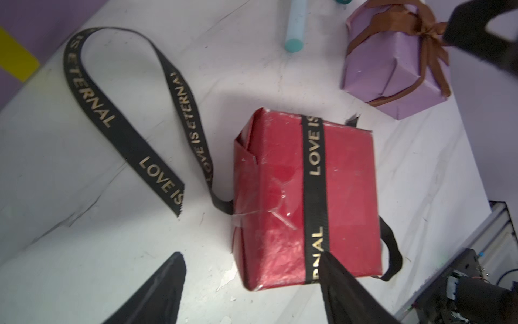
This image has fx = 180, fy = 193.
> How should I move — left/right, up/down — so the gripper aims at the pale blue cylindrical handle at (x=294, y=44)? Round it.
Right: 2in / up: 4in
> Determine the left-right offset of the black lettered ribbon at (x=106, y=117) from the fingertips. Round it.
Left: 6in
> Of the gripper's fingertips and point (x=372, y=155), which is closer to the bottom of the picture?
The gripper's fingertips
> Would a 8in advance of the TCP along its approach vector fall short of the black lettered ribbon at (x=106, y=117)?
No
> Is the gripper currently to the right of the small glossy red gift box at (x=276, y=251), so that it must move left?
No
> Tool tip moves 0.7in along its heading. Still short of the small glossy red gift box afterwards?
Yes
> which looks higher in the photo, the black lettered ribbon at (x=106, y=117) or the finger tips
The black lettered ribbon at (x=106, y=117)
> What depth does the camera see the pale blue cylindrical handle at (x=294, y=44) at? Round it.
10in
